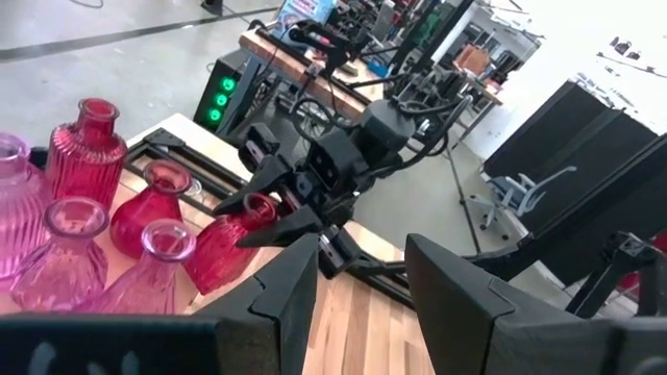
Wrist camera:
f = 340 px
**Question:** how much further forward from the jaw tips to the taller pink vase @ (87, 147)
In m, please. Reply in plain English.
**Answer:** The approach-axis offset between the TCP and the taller pink vase @ (87, 147) is 0.199 m.

**Question:** Distance, please: fingertips to the tall pink vase @ (26, 197). In m, please. Reply in plain English.
**Answer:** Distance from the fingertips to the tall pink vase @ (26, 197): 0.265 m.

**Question:** How far does the hand have to reach forward to get level with the red vase @ (151, 206) in m? Reply in plain English.
**Answer:** Depth-wise, along the approach, the red vase @ (151, 206) lies in front of the fingers by 0.210 m.

**Question:** Relative to the gripper, how far over to the left or right is the red vase @ (151, 206) in m? Reply in plain English.
**Answer:** Seen from the wrist camera, the red vase @ (151, 206) is offset from the fingertips by 0.193 m to the left.

**Question:** Give me the side offset to the taller pink vase @ (87, 147), measured from the fingertips. In m, please. Reply in plain English.
**Answer:** The lateral offset of the taller pink vase @ (87, 147) from the gripper fingertips is 0.235 m to the left.

